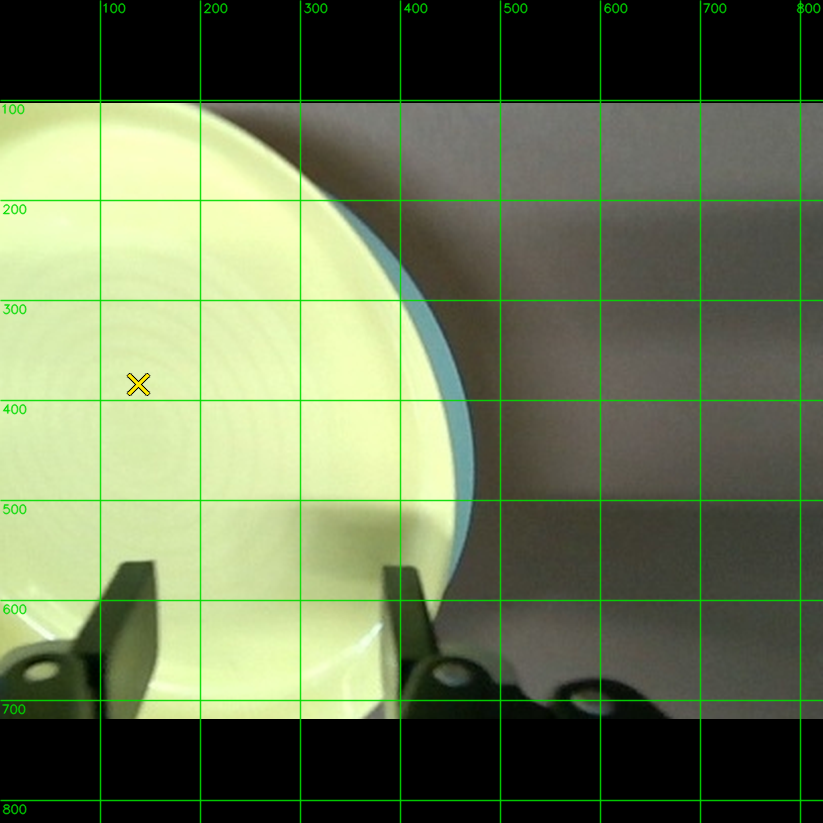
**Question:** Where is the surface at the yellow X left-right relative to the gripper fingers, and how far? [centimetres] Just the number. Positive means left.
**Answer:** 4

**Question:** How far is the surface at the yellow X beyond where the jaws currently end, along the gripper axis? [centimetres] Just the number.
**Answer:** 5

